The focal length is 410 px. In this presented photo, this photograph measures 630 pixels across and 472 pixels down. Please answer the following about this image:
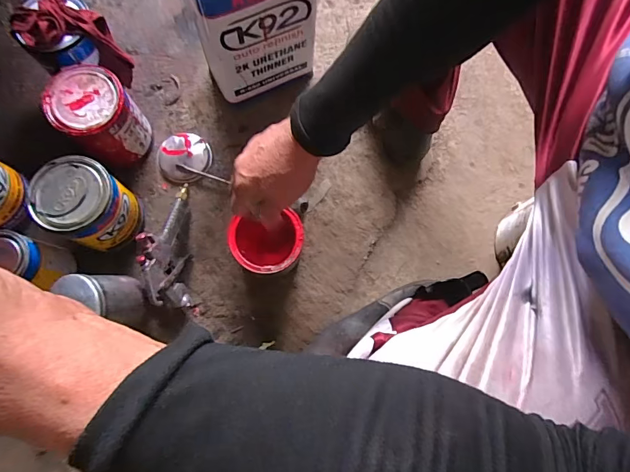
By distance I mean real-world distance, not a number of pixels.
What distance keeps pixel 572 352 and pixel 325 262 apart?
421mm

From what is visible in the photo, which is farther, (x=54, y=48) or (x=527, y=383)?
(x=54, y=48)

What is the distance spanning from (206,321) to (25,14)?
51.3 cm

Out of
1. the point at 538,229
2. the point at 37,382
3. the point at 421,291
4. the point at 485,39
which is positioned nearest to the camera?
the point at 37,382

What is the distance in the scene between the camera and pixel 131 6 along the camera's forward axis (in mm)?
753

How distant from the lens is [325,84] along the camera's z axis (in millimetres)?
352

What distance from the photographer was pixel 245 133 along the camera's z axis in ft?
2.31

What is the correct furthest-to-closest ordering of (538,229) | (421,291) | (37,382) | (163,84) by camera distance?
(163,84) > (421,291) > (538,229) > (37,382)

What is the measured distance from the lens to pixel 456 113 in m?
0.73

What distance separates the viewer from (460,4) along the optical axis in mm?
290

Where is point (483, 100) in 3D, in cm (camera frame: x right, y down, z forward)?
(30.2, -24.3, 72.9)

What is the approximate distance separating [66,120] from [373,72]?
1.444 ft

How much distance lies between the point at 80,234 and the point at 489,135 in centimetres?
67.5

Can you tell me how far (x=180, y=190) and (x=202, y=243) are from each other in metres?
0.10

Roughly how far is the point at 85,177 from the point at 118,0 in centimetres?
42.9

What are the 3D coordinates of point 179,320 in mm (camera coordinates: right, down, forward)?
(-213, 132, 637)

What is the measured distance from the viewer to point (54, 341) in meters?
0.14

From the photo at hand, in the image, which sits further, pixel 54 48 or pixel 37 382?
pixel 54 48

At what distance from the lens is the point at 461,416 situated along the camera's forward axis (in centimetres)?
17.4

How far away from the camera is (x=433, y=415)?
0.559 feet

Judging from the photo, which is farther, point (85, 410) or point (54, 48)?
point (54, 48)

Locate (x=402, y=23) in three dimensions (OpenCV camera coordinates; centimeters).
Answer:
(6.6, -16.0, 30.7)

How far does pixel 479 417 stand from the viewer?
17.6 centimetres
